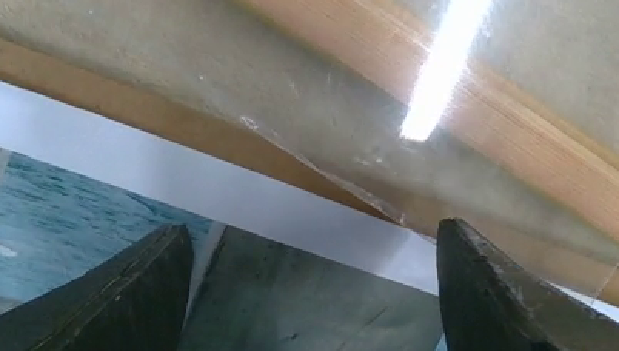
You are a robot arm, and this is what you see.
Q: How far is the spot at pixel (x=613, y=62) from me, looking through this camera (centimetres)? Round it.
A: 17
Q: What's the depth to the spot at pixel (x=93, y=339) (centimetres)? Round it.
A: 9
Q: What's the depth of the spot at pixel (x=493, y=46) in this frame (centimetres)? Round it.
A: 16
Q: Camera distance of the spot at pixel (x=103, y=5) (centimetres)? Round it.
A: 14
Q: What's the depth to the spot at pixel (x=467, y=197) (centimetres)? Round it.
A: 17
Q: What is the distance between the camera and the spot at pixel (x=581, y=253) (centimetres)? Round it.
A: 18
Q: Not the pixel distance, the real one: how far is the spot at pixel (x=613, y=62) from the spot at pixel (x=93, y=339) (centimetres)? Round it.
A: 15
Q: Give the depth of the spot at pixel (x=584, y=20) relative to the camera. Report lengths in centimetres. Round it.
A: 17
